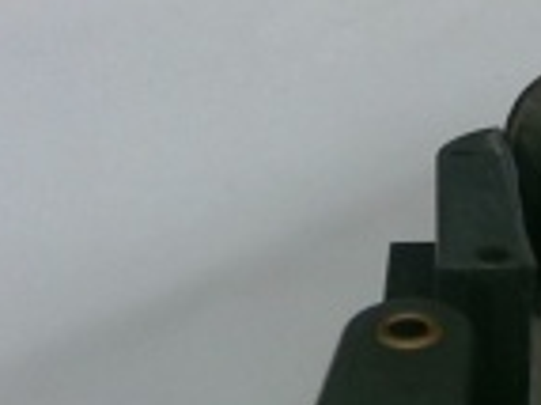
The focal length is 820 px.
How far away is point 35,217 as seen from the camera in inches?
11.81

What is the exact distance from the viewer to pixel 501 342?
0.075 m

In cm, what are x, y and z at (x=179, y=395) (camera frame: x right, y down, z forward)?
(-2.5, 5.6, 25.8)

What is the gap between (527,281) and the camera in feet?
0.241

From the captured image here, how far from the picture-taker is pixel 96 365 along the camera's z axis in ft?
0.868

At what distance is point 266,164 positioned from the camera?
1.057 ft

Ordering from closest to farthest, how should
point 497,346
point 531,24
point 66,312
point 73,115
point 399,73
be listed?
point 497,346 < point 66,312 < point 73,115 < point 399,73 < point 531,24

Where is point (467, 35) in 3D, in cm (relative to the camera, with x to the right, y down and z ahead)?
(9.4, -8.0, 38.4)

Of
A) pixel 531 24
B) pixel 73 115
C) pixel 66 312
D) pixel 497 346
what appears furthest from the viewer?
pixel 531 24

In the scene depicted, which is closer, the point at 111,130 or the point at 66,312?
the point at 66,312

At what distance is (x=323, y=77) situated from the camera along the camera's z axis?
1.173ft

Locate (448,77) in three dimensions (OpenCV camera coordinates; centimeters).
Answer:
(8.0, -5.6, 36.3)

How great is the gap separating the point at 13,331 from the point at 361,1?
0.218 metres

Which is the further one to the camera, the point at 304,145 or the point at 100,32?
the point at 100,32

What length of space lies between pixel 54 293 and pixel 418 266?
20.6cm

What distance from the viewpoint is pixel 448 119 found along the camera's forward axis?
0.344 metres

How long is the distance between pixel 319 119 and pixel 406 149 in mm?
38

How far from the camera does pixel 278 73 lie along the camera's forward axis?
14.04 inches

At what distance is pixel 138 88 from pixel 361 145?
91 mm

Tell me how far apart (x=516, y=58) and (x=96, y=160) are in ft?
0.631

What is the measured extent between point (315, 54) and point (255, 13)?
0.123ft

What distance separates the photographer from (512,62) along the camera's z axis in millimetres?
373

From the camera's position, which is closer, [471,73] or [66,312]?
[66,312]
